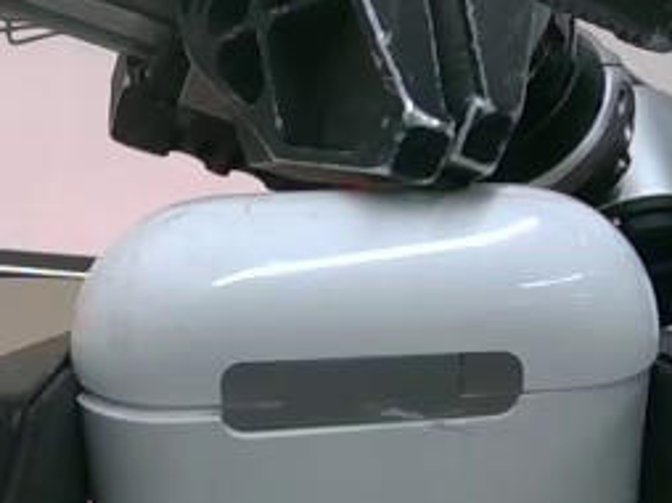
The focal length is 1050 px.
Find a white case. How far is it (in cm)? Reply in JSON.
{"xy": [361, 414], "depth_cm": 8.8}
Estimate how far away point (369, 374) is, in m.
0.087
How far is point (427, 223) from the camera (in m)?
0.090
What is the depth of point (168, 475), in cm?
8.8
